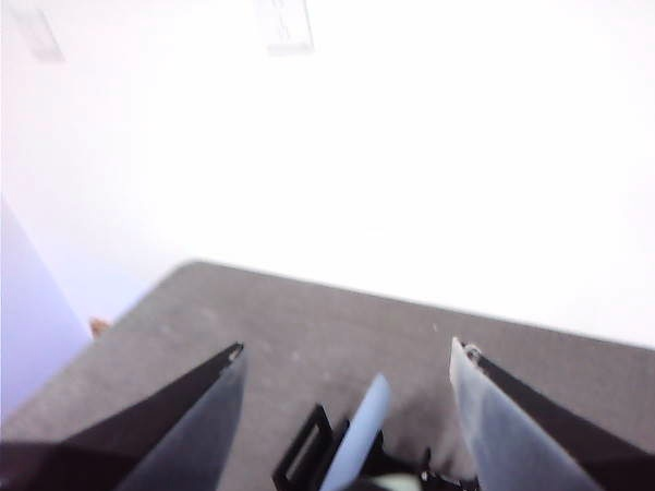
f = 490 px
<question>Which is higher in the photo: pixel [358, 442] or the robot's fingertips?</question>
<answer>the robot's fingertips</answer>
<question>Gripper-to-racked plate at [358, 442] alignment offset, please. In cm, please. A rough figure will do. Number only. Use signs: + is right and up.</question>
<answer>0, -31</answer>
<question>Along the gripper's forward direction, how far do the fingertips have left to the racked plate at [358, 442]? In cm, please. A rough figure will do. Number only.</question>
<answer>32</answer>
